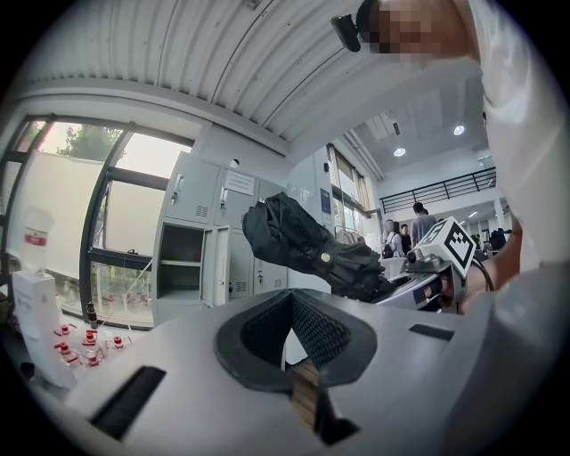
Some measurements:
**Question:** how far is point (388, 143) from point (338, 227) in real life
Report lengths in meters.
**Answer:** 4.43 meters.

**Question:** Point (370, 126) or point (317, 132), farther from camera?
**Answer:** Point (370, 126).

**Question:** how far point (396, 208) from point (338, 223)
Report lengths in meters.
**Answer:** 4.20 meters.

**Question:** Checking: how far is point (338, 227) from my camera right now in meters?
**Answer:** 3.12 meters.

**Question:** Taking point (249, 217) as the reference, how far behind it is point (338, 223) in depth in meters?
**Answer:** 3.02 meters.

